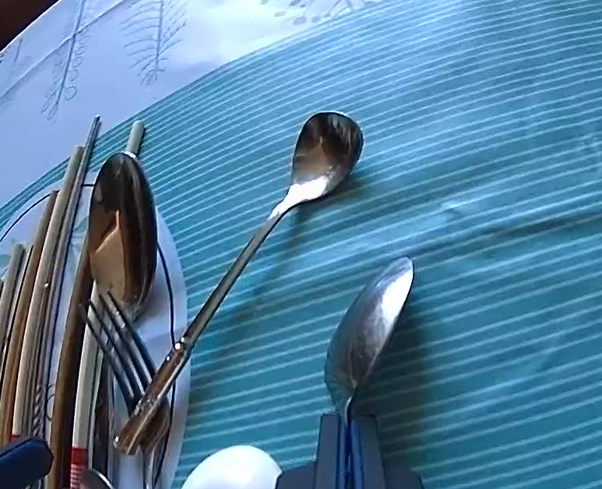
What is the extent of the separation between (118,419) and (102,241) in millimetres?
69

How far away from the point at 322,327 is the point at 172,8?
228 millimetres

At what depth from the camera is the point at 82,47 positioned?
30.4cm

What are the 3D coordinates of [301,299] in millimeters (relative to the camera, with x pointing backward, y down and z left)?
(-156, 18, 0)

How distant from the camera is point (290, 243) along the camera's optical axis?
0.166 meters

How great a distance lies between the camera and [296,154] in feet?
0.552

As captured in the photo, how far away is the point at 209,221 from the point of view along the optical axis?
184 millimetres

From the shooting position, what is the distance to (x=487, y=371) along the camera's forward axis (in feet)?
0.405

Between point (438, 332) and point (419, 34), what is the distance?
122mm

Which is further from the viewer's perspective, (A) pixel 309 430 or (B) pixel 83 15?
(B) pixel 83 15

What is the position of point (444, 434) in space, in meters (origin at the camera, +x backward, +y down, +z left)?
(-0.121, 0.052, -0.039)

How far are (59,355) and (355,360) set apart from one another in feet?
0.449

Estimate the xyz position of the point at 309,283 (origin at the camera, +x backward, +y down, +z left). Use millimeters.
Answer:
(-157, 13, -3)

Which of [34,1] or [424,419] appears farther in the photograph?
[34,1]

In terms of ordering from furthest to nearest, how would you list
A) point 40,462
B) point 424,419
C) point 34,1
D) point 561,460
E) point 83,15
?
point 34,1, point 83,15, point 40,462, point 424,419, point 561,460

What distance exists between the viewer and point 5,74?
369 mm

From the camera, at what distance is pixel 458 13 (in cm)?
17.8

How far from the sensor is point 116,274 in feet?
0.574

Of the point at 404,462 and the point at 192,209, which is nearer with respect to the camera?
the point at 404,462

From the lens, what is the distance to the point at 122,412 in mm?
167

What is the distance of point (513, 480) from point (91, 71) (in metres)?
0.314

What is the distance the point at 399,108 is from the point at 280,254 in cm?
6.8

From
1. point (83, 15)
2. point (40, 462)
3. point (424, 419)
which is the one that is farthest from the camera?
point (83, 15)
